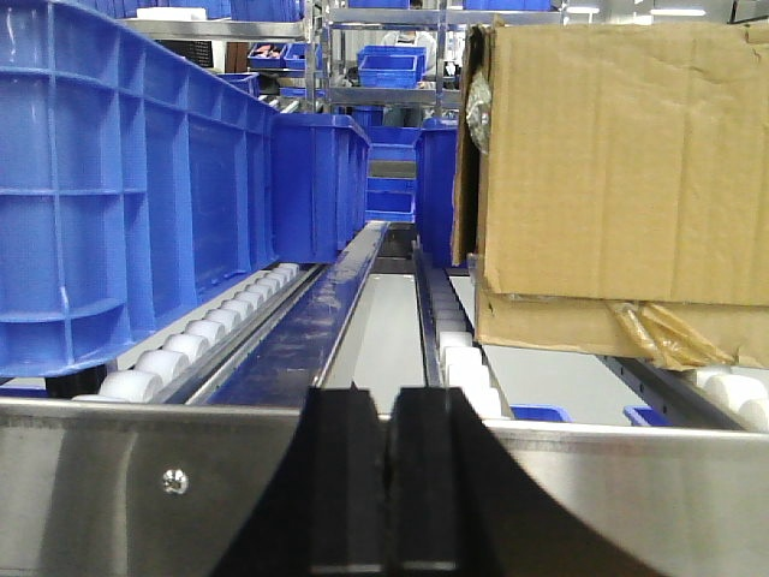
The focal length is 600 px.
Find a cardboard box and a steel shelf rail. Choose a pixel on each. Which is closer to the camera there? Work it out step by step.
Cardboard box: pixel (613, 168), depth: about 32.3 cm
Steel shelf rail: pixel (121, 482), depth: about 21.3 cm
Compare the depths: 21.3 < 32.3
Closer to the camera: steel shelf rail
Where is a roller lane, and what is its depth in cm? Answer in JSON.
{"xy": [206, 331], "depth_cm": 38.3}
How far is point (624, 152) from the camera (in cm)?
32.4
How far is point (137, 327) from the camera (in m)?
0.321
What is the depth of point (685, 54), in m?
0.327
